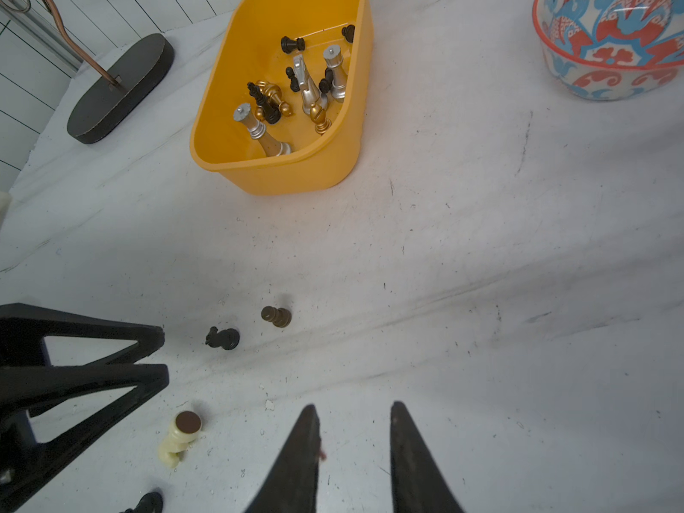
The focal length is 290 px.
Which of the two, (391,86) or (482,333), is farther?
(391,86)

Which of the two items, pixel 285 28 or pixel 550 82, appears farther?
pixel 285 28

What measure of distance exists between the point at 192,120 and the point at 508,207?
1.380 feet

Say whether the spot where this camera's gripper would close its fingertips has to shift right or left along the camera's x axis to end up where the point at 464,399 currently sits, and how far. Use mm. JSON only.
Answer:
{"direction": "right", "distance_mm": 77}

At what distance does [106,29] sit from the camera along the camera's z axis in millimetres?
578

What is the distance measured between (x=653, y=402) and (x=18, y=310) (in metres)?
0.36

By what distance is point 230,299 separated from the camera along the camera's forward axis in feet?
0.93

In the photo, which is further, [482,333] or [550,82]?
[550,82]

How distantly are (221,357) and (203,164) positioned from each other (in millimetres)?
162

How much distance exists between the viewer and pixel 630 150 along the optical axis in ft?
0.66

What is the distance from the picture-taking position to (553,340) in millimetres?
180

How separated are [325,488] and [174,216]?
315mm

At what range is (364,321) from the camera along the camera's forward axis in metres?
0.23

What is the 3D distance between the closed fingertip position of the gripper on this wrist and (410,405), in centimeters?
12.0

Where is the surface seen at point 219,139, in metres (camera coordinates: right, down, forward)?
(-0.127, -0.114, 0.304)

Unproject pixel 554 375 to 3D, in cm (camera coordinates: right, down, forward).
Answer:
(13.3, 6.9, 17.4)

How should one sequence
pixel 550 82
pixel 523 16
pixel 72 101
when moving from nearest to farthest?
pixel 550 82 → pixel 523 16 → pixel 72 101

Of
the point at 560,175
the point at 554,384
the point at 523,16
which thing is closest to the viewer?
the point at 554,384

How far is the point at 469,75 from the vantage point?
0.27 m

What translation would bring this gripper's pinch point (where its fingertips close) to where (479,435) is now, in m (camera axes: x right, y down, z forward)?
(0.082, 0.054, 0.082)

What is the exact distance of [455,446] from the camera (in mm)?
180

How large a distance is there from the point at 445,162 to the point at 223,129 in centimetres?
23.1

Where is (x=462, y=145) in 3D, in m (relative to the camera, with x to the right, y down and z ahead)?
(0.107, -0.091, 0.250)

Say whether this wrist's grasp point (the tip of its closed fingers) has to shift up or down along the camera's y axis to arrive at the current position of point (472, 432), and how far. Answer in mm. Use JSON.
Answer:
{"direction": "down", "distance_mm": 54}

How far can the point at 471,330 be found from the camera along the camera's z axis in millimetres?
199

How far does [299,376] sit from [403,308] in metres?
0.10

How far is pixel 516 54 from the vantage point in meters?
0.26
